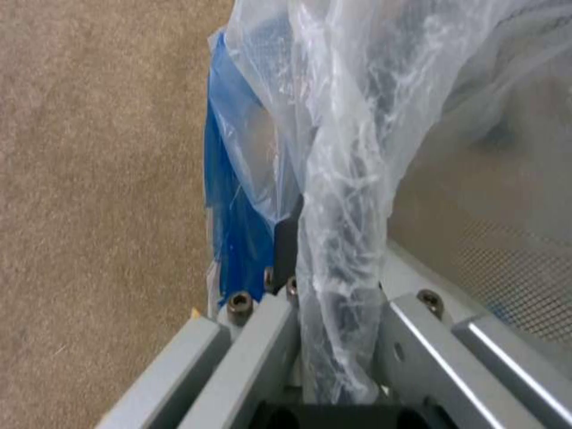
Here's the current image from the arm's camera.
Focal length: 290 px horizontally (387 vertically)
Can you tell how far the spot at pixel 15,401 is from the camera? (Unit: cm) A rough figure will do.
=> It's about 32 centimetres away.
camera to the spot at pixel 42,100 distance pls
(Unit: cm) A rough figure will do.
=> Depth: 40 centimetres.
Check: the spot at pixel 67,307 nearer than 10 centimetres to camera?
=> No.
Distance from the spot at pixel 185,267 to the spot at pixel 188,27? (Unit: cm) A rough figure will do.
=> 31 centimetres or so.
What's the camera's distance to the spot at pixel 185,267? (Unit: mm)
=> Close to 397 millimetres.
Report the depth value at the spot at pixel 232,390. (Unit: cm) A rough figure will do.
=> Estimated at 7 centimetres.
